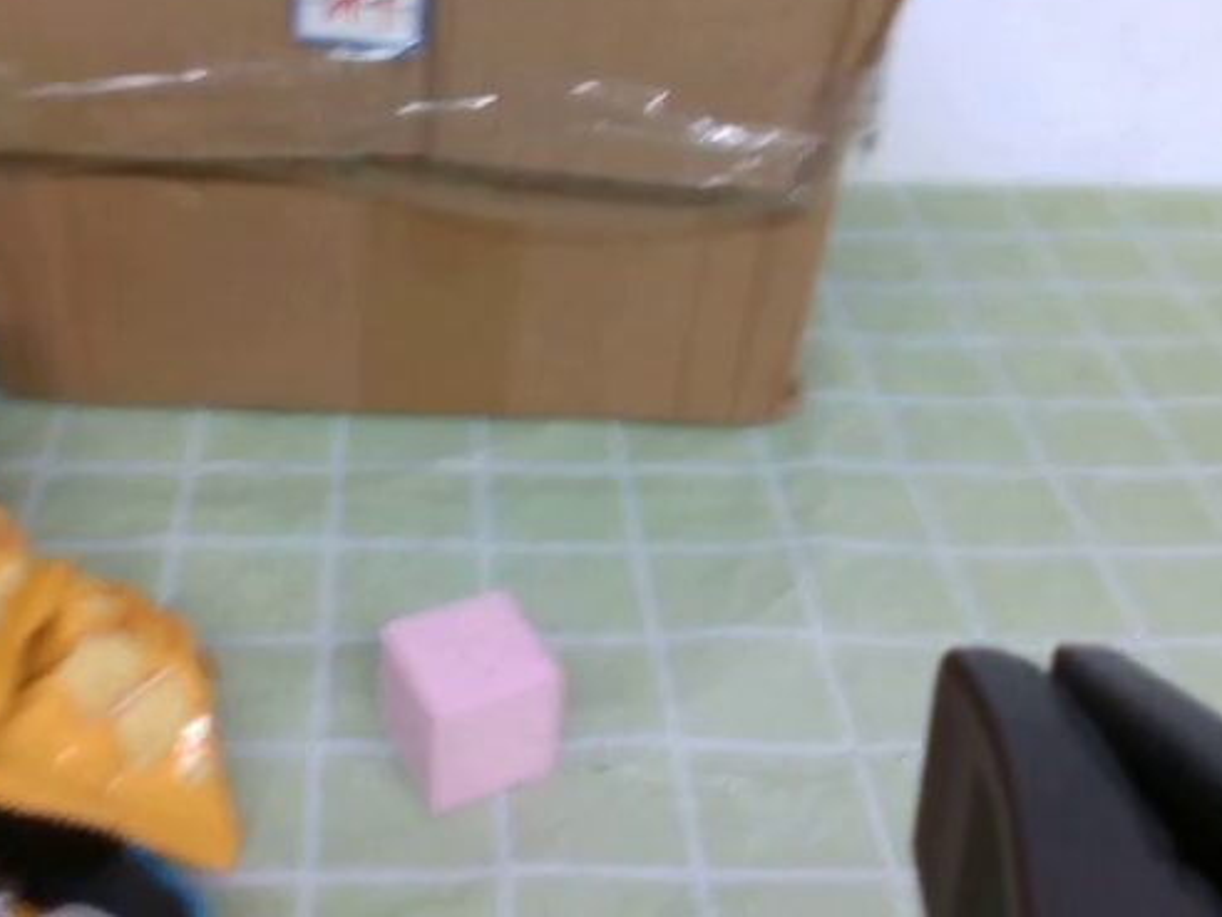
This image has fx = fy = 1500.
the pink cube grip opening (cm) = 5
